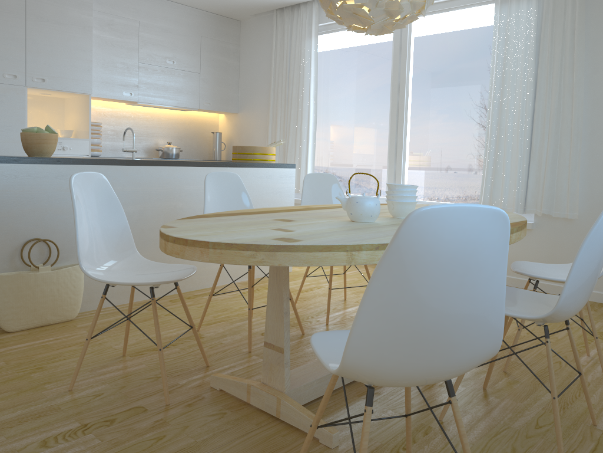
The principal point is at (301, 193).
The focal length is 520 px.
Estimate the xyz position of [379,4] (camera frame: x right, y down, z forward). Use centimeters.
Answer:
(34, -81, 225)

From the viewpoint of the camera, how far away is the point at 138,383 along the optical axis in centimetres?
224

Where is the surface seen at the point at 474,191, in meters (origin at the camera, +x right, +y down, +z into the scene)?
(1.53, -0.02, 4.62)

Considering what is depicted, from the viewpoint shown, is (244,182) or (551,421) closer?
(551,421)

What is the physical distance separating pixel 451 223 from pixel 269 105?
17.0 ft

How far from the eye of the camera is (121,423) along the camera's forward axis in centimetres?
191

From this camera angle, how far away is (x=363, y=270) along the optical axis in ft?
15.6

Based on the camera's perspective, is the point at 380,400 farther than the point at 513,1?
No

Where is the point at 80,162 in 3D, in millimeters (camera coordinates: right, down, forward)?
(-1338, -188, 3161)

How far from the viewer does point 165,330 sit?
2940 millimetres

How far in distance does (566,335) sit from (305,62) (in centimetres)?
379

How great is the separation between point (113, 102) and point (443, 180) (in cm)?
364

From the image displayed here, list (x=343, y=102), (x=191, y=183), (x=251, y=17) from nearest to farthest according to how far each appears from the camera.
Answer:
(x=191, y=183)
(x=343, y=102)
(x=251, y=17)

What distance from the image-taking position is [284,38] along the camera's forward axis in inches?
233

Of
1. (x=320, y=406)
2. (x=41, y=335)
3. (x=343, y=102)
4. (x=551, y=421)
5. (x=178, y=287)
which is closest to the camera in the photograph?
(x=320, y=406)

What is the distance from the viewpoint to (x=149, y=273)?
7.72 ft

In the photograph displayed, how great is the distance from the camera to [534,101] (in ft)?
13.6

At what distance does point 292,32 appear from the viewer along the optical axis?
5.85m

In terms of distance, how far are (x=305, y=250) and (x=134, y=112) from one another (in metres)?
4.93

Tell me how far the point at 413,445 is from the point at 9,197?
7.95 ft

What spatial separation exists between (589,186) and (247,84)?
13.3 ft

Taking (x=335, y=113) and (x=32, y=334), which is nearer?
(x=32, y=334)

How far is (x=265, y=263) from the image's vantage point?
158 centimetres
